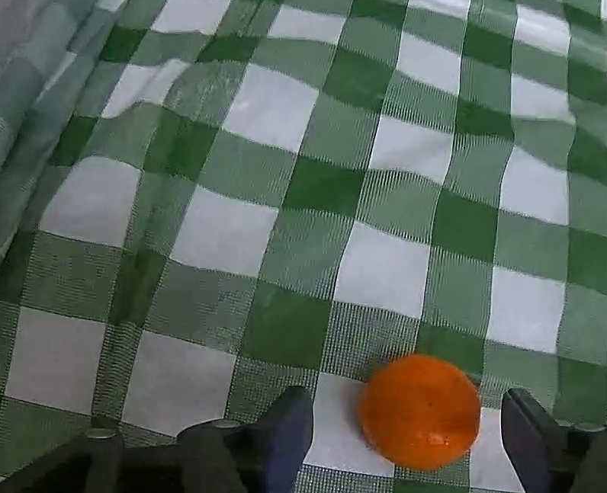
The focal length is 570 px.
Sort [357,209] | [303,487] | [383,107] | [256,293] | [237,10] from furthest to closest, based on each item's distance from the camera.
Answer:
[237,10] → [383,107] → [357,209] → [256,293] → [303,487]

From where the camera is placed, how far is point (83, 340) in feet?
0.597

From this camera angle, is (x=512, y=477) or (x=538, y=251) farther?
(x=538, y=251)

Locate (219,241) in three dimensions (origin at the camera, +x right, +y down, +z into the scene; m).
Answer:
(-0.030, -0.002, 0.204)

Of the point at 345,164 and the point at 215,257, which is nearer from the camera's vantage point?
the point at 215,257

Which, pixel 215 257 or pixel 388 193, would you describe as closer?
pixel 215 257

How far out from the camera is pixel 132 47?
0.244m

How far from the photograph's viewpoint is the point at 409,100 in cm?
24.7

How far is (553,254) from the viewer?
0.740ft

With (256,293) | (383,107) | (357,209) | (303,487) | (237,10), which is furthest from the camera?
(237,10)

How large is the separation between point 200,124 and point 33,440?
0.439 feet

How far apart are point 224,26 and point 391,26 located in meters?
0.083

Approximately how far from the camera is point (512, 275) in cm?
21.9

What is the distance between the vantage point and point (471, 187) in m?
0.232

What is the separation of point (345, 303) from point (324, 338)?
0.60 inches

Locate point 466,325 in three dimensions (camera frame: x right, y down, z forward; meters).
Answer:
(0.061, 0.030, 0.208)

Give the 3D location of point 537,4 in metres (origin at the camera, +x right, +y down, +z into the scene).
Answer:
(0.135, -0.148, 0.298)

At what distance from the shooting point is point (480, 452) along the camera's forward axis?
0.188 metres

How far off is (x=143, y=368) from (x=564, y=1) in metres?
0.314

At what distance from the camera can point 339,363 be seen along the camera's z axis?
193 millimetres

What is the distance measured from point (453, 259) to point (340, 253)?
46mm

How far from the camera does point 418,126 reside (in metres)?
0.241

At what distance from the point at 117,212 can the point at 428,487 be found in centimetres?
14.7
